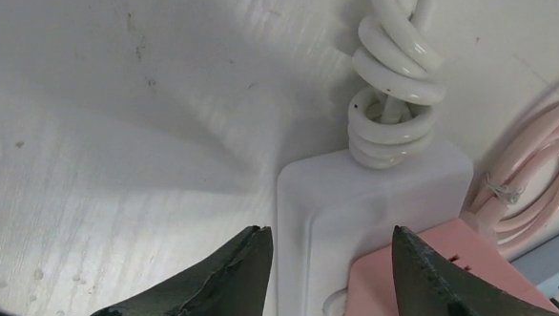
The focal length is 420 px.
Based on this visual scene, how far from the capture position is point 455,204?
0.174 metres

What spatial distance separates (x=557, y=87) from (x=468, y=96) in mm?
63

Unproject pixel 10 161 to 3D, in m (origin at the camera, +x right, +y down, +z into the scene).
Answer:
(-0.075, 0.001, 0.130)

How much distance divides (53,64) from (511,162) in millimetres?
202

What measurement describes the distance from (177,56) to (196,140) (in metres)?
0.029

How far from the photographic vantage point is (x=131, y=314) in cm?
7.4

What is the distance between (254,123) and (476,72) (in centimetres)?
10.4

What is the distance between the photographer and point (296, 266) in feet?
0.529

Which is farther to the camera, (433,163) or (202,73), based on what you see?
(433,163)

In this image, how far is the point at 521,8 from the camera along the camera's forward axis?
0.170 metres

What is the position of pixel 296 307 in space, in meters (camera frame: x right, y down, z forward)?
(0.007, 0.063, 0.174)

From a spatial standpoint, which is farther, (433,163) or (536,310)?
(433,163)

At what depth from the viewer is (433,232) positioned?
0.573 feet

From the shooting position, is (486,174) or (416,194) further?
(486,174)

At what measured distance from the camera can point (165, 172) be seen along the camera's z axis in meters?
0.149

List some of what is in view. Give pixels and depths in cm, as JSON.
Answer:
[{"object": "pink plug", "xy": [372, 304], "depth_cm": 15.2}]

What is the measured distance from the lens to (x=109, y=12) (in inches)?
4.66

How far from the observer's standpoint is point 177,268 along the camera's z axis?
0.175 metres
